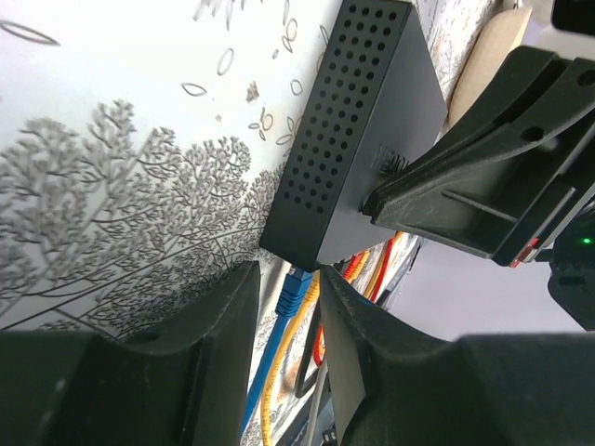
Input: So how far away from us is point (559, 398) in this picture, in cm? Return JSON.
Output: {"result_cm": 3.0}
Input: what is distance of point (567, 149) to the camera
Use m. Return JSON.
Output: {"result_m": 0.168}
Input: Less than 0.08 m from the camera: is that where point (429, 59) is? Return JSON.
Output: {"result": false}
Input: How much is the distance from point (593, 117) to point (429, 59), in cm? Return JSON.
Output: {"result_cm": 7.9}
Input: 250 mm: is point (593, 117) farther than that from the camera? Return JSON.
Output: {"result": false}
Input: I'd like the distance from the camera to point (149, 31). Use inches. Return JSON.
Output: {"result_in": 2.9}
